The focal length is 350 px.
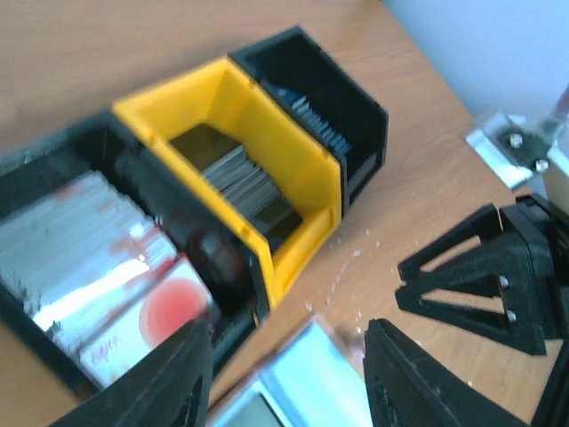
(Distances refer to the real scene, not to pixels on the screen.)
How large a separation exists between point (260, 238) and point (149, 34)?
0.294 metres

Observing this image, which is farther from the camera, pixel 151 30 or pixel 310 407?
pixel 151 30

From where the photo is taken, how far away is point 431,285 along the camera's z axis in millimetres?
208

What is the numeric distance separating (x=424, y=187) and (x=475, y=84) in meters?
0.349

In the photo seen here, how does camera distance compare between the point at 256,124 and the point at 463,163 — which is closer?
the point at 256,124

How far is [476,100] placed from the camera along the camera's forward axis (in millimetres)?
694

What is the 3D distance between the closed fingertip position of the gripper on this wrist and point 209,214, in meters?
0.145

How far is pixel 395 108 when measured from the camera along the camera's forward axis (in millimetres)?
545

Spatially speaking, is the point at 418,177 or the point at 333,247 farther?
the point at 418,177

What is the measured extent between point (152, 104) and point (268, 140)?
0.109 m

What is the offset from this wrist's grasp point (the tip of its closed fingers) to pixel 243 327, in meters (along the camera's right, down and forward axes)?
(-0.028, 0.043, 0.145)

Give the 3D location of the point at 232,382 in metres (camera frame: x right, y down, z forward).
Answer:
(-0.037, 0.126, 0.261)

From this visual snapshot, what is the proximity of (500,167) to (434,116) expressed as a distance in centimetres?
45.6

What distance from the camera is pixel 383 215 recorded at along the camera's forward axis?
421mm

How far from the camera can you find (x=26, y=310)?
19.5cm

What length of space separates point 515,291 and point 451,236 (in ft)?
0.207

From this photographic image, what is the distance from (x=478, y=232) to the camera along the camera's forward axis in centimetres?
23.3

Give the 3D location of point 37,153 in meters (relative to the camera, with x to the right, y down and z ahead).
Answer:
(-0.137, -0.034, 0.193)

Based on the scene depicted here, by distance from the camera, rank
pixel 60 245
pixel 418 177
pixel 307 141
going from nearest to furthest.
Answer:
pixel 60 245, pixel 307 141, pixel 418 177

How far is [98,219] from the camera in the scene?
0.243m

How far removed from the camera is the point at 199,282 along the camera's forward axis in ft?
0.847

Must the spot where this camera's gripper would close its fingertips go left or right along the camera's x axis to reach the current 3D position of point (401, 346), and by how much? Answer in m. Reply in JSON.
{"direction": "right", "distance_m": 0.025}

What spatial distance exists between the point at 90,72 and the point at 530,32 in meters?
0.697

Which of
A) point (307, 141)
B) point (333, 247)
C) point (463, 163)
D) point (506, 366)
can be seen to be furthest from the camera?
point (463, 163)

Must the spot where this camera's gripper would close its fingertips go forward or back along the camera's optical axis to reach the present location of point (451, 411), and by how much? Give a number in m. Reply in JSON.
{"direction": "back", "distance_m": 0.042}

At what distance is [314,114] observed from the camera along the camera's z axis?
0.408 metres

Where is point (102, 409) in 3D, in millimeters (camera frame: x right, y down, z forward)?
(-28, 30, 54)
